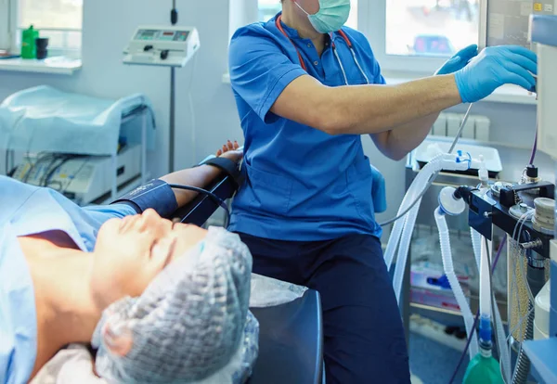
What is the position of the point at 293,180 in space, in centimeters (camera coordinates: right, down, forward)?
(5, -3, 157)

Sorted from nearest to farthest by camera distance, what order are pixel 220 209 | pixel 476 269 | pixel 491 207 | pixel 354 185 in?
pixel 491 207 < pixel 354 185 < pixel 476 269 < pixel 220 209

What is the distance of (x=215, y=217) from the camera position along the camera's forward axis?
3086 millimetres

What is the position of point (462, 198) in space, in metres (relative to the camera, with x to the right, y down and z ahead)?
(0.47, 0.02, 1.35)

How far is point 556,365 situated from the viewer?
71cm

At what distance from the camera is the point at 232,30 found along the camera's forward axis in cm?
289

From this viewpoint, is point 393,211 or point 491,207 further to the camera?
point 393,211

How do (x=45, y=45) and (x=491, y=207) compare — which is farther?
(x=45, y=45)

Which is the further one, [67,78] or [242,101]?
[67,78]

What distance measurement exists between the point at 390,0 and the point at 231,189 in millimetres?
1659

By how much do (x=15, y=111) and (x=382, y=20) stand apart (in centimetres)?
190

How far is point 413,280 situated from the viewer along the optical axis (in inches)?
91.8

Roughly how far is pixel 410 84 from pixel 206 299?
75cm

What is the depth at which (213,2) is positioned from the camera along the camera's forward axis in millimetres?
2846

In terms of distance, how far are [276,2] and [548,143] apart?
2.45 meters

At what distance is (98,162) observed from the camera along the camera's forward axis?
2.61m

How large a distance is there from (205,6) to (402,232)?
68.7 inches

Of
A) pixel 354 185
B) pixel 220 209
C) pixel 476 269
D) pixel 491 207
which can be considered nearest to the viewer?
pixel 491 207

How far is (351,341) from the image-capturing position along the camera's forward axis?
123 centimetres

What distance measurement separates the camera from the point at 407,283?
2021 millimetres

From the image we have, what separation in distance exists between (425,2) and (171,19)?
53.1 inches

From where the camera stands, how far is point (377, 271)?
1.43 meters

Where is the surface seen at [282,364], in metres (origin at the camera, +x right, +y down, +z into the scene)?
(0.01, 0.29, 0.91)
